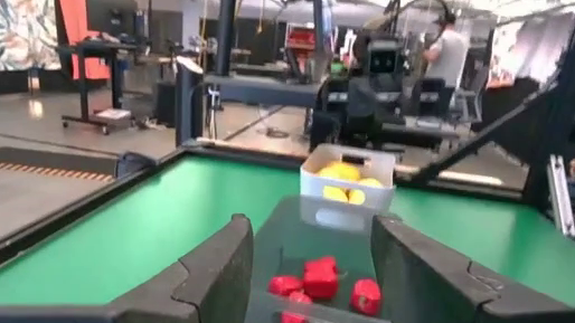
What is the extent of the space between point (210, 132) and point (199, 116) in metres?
0.43

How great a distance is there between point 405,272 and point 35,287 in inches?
16.01

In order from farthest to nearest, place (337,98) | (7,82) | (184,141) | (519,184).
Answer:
(7,82)
(184,141)
(519,184)
(337,98)

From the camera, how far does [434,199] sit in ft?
2.31

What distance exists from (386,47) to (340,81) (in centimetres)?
8.9

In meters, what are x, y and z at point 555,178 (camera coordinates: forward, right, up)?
(0.673, 0.496, -0.031)

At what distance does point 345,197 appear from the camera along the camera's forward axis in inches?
20.25

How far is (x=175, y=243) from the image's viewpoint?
464 mm

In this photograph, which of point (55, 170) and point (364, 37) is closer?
point (364, 37)

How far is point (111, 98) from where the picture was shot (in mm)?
4776

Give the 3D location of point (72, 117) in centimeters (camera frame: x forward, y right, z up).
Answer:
(420.2, -254.1, 51.5)

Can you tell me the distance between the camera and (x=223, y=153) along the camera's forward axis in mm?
817

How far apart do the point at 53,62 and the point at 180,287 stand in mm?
6403

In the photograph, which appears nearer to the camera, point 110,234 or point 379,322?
point 379,322

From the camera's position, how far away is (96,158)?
10.608 ft

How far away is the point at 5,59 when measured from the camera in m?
4.83

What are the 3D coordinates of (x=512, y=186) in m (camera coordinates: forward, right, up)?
(0.785, 0.487, -0.053)

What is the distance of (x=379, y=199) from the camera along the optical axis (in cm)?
50.3

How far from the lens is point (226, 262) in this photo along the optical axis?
0.242 ft

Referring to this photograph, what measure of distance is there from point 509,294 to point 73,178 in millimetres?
3189

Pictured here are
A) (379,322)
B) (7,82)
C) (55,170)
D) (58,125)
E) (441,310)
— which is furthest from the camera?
(7,82)

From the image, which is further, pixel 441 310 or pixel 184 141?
pixel 184 141
